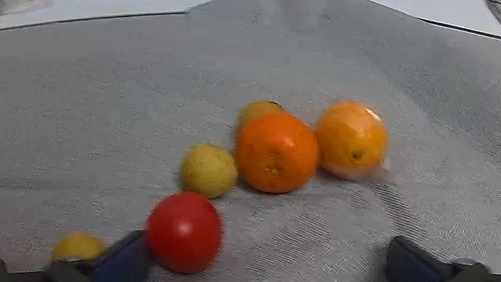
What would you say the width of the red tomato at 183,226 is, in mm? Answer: Roughly 28 mm
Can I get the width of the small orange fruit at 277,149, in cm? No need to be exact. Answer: Roughly 4 cm
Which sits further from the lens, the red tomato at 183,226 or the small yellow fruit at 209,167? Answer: The small yellow fruit
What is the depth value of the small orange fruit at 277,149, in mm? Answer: Roughly 163 mm
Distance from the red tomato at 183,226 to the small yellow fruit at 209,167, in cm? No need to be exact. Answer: Roughly 4 cm
